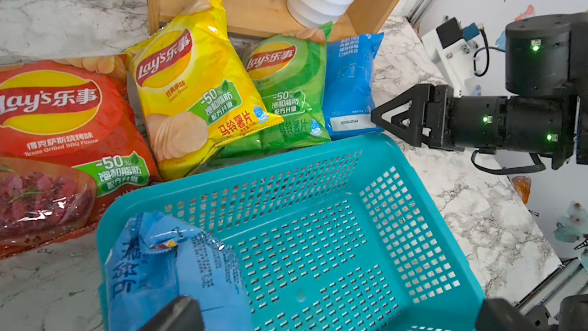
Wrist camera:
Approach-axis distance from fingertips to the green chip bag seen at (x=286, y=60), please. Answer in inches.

14 inches.

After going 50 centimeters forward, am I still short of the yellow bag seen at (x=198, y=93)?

No.

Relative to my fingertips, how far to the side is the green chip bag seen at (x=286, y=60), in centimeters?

Left by 7 centimeters.

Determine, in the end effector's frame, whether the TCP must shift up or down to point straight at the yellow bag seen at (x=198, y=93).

Down.

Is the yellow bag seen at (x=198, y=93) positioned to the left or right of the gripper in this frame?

Left.

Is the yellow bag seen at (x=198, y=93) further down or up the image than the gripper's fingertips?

Up.

